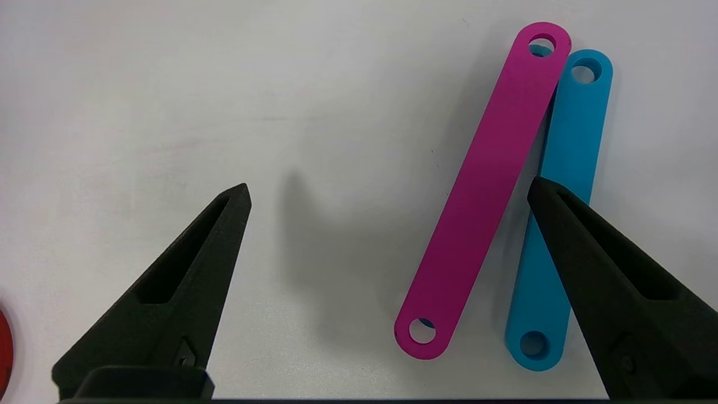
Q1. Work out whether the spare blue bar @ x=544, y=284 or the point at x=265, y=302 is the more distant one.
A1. point at x=265, y=302

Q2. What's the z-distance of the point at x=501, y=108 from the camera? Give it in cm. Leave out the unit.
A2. 13.2

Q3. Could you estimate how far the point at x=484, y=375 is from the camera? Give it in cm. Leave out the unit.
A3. 13.3

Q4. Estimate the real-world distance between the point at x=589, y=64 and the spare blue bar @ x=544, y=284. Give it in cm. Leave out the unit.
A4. 8.4

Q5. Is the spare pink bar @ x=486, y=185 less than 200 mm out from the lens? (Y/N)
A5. Y.

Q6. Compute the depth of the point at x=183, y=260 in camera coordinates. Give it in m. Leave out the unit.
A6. 0.094

